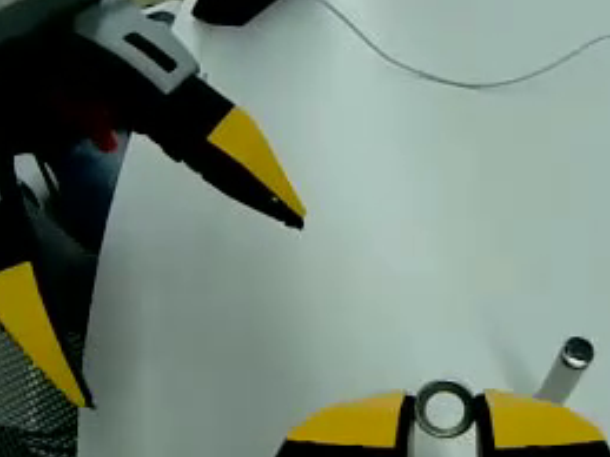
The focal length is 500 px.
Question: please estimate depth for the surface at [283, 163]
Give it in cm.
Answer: 32.0

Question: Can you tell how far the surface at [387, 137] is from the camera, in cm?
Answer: 32.3

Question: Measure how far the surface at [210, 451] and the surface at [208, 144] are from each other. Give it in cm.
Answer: 12.8

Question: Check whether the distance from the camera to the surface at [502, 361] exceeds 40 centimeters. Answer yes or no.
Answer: no

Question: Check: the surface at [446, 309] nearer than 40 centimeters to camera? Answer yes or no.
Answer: yes

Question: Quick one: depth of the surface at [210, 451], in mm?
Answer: 201

